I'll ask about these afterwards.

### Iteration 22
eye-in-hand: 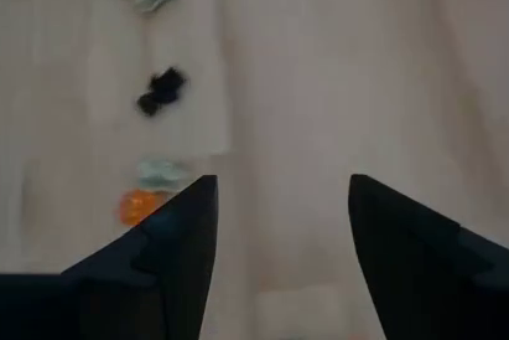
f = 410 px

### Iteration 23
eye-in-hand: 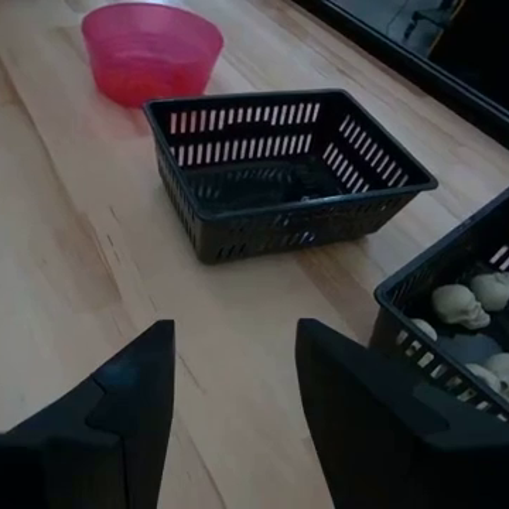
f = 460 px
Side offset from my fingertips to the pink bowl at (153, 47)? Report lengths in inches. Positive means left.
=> 1.8
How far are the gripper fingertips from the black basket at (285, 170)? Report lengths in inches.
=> 10.1
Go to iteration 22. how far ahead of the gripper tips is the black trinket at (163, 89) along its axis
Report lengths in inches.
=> 5.9
